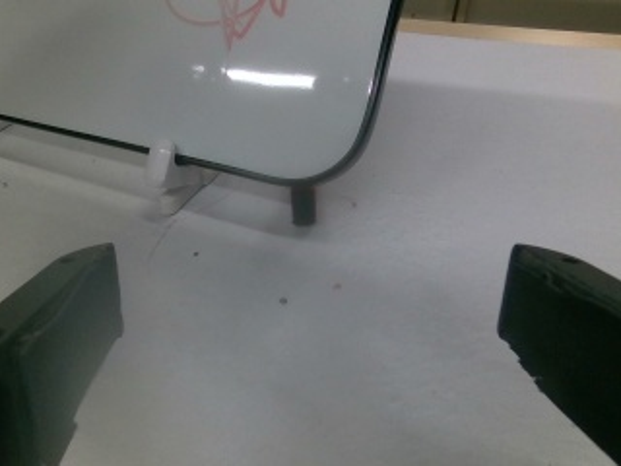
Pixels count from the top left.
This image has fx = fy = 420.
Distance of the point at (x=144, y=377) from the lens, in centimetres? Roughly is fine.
About 14 centimetres from the camera.
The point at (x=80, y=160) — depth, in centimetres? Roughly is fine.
The point at (x=80, y=160) sits about 24 centimetres away.
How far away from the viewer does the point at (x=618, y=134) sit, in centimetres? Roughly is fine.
Approximately 24 centimetres.
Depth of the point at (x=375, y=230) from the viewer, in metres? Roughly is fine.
That's 0.19 metres.
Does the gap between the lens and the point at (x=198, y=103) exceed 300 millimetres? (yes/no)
no
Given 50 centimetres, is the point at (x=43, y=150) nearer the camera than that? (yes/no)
yes
